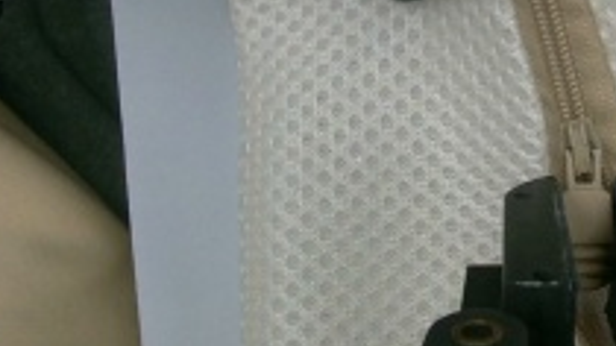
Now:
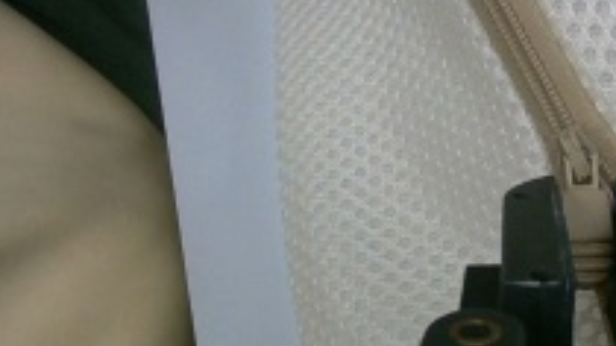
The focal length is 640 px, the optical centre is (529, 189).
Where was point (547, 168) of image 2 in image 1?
moved
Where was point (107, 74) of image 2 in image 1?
[75, 164]
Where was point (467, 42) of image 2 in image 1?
out of view
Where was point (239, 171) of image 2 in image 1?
out of view
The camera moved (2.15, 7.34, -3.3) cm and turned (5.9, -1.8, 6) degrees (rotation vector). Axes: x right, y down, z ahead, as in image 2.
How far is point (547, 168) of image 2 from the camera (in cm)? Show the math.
Same point in image 1: it moved, so can't triangulate
Estimated depth ~ 10.3 cm
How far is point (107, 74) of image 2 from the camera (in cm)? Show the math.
Same point in image 1: (75, 164)
Lens distortion: small
Corrected for the turn = (75, 164) rotated by (-5.9, 1.8, -6) degrees = (106, 276)
Parallax in y = 276 - 74 = 202 px
Pixels from centre = 276 - 189 = 87 px
Depth = (focal length * move down - pixels from centre * move ahead) / parallax = (640 * 7.34 - 87 * (-3.3)) / 202 = (4697.6 - (-287.1)) / 202 = 4984.7 / 202 = 24.7 cm
